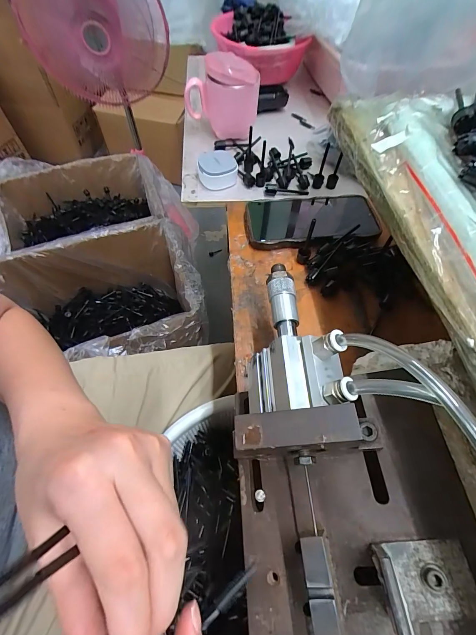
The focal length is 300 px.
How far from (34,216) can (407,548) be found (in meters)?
1.169

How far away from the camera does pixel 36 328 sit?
289mm

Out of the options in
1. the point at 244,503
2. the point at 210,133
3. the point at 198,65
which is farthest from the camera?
the point at 198,65

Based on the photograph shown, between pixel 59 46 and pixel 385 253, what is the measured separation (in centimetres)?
102.7

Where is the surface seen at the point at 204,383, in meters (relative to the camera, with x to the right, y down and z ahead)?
(-0.052, 0.102, 0.455)

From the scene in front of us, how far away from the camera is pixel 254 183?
43.2 centimetres

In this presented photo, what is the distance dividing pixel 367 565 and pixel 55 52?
123.3 centimetres

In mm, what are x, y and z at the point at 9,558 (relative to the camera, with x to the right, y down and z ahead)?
(-209, 220, 271)

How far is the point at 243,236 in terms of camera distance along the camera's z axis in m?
0.378

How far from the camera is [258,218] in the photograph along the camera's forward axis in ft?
1.411

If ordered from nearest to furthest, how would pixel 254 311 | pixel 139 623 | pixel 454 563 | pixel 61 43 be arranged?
pixel 139 623
pixel 454 563
pixel 254 311
pixel 61 43

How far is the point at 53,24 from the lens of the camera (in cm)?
76.1

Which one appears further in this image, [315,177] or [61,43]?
[61,43]

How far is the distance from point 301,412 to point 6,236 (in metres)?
0.835

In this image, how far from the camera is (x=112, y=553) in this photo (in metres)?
0.113

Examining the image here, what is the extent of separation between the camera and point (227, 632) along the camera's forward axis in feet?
1.113

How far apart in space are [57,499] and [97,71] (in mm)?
1049

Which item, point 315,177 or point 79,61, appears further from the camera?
point 79,61

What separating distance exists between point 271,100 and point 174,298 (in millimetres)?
596

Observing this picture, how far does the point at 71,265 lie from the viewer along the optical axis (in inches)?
30.02

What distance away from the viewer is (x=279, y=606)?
186 mm

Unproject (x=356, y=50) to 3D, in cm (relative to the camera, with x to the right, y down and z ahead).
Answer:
(13.1, -29.6, 32.9)
